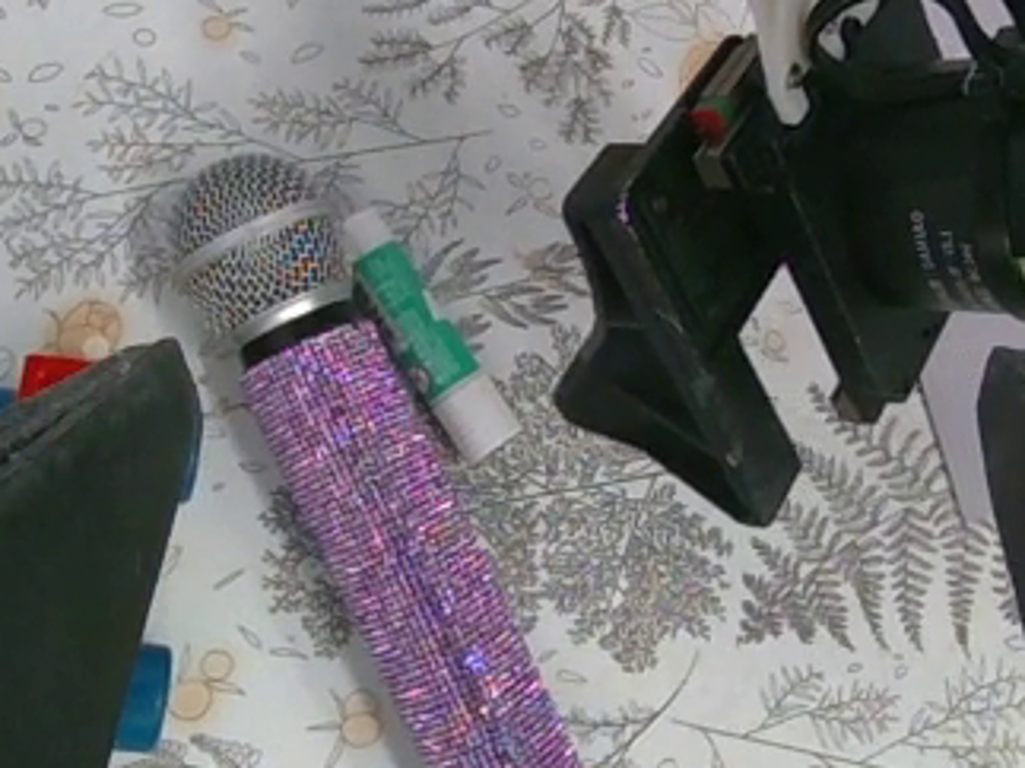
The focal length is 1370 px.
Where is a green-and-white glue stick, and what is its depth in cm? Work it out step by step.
Location: (433, 350)
Opposite edges: (346, 217), (494, 447)
Size in the image = √((494 − 346)² + (447 − 217)²) = 274 px
Physical size ≈ 8.1 cm
Depth = focal length × physical size / size in the image = 1370 × 8.1 / 274 = 40.5 cm
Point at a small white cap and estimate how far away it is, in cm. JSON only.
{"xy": [480, 417], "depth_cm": 40.3}
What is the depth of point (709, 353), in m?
0.29
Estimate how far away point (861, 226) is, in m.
0.30
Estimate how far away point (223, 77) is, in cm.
43.2
